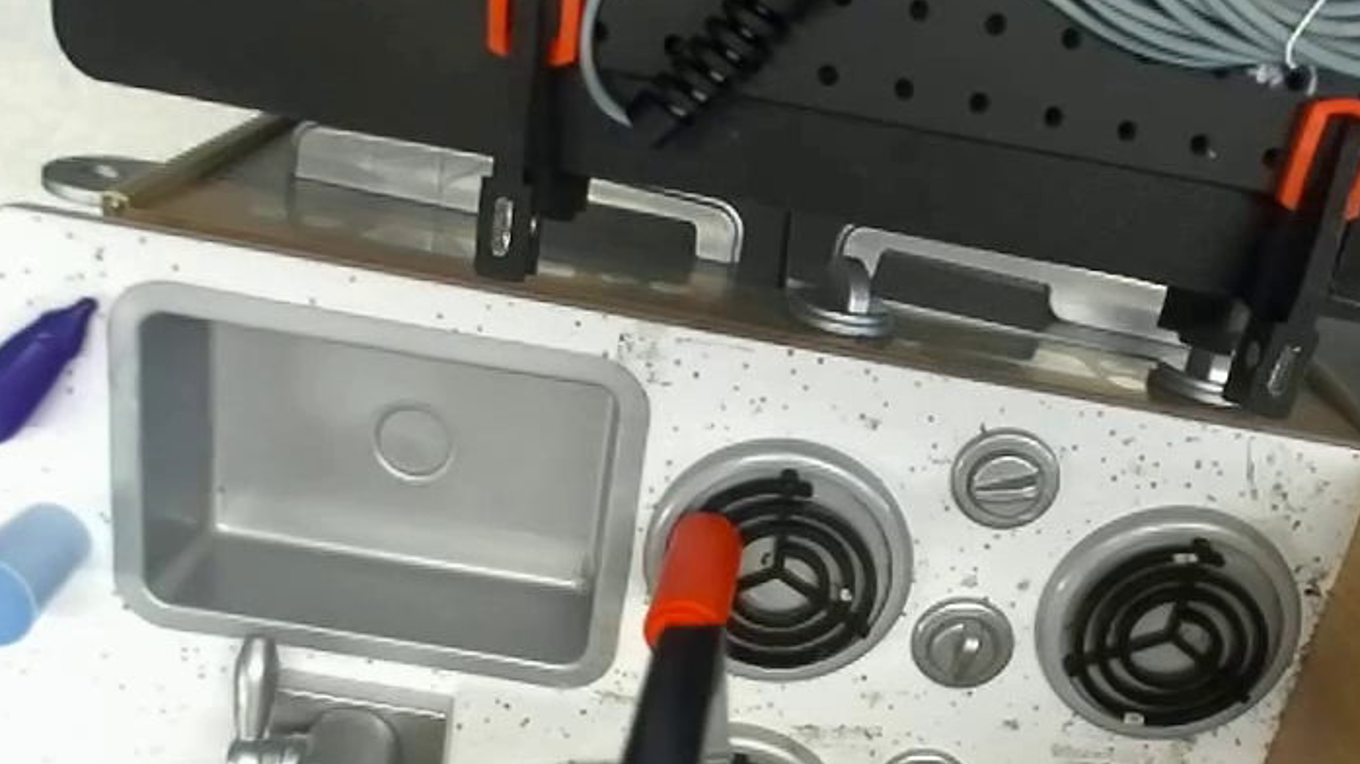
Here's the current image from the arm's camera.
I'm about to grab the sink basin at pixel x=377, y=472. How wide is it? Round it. 26 centimeters
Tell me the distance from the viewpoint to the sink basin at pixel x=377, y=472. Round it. That's 77 centimeters.
